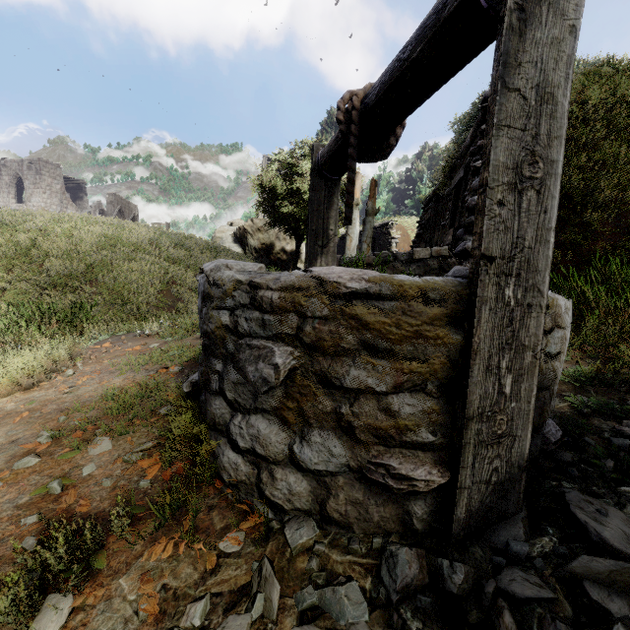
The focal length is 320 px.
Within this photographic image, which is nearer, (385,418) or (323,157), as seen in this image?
(385,418)

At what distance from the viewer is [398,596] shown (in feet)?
2.94

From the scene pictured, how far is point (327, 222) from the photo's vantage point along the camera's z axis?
2.94 metres

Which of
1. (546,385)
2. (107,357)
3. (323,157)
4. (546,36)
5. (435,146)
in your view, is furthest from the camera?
(435,146)

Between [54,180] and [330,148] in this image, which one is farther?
[54,180]

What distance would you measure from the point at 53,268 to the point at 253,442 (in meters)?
7.21

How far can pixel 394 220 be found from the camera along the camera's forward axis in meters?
17.4

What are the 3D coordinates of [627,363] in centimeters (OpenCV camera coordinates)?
(218, 34, 219)

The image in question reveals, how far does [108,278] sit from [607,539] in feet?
24.8

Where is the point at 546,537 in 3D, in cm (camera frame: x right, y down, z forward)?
(77, 74, 104)

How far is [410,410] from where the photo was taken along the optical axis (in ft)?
3.47

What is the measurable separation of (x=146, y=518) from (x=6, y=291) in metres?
7.41

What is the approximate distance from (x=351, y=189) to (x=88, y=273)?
671 cm

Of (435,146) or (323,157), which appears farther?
(435,146)

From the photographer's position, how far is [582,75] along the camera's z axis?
4.16m

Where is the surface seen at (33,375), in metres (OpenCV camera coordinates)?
(-2.70, 0.58, 3.02)

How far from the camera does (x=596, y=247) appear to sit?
140 inches

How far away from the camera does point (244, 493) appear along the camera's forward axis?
50.1 inches

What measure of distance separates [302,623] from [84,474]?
131 centimetres

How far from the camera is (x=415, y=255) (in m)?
4.20

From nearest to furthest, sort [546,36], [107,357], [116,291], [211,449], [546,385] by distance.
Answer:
1. [546,36]
2. [546,385]
3. [211,449]
4. [107,357]
5. [116,291]

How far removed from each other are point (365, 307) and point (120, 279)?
6.84m

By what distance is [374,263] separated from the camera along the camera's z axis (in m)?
4.08
